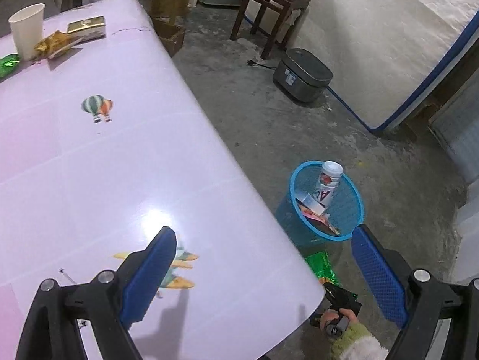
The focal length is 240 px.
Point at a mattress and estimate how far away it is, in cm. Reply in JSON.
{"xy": [397, 18], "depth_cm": 95.6}
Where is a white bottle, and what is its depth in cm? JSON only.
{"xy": [330, 177], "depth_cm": 65.4}
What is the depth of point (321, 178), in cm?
66.5
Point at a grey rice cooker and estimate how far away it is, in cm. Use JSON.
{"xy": [304, 75], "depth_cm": 109.9}
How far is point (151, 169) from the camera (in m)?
0.206
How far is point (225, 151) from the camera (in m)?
0.260
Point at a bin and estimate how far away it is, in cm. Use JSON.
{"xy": [353, 192], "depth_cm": 69.1}
